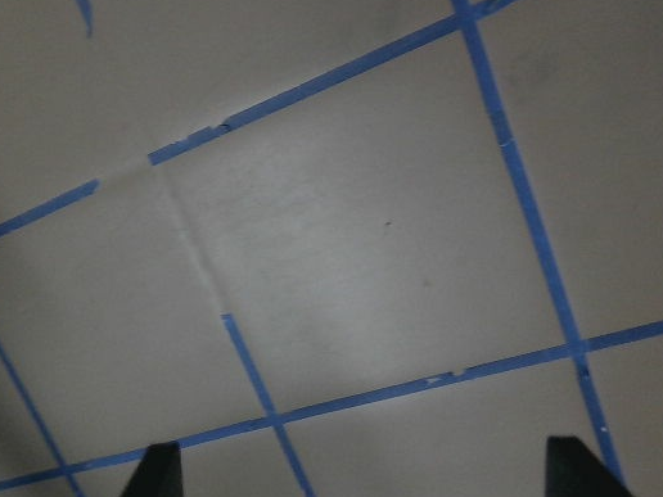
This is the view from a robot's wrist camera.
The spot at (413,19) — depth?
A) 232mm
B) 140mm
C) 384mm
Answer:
C)
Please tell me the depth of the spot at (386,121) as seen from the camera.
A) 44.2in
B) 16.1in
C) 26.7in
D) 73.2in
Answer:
B)
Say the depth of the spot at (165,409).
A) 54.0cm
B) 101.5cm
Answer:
A)
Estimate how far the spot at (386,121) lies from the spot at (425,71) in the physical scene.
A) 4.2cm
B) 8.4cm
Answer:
A)
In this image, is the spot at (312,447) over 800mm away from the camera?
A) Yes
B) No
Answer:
B)
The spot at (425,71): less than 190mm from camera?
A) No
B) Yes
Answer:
A)
